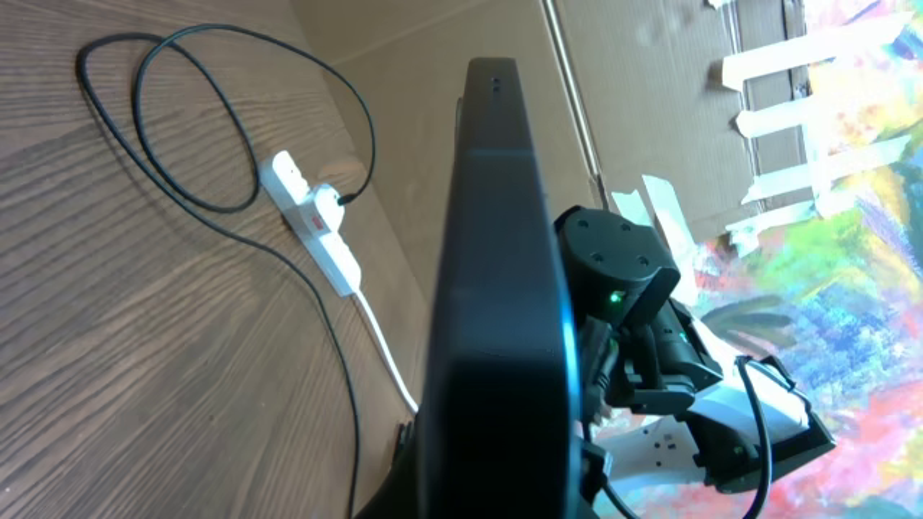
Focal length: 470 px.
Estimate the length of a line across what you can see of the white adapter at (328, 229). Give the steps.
Real span ≈ 19.7 cm
Edges: (276, 155), (359, 274)
Span in the image = √((359 − 276)² + (274 − 155)²) = 145 px
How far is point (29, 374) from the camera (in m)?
0.249
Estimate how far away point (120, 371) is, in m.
0.299
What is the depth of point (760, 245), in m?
0.997
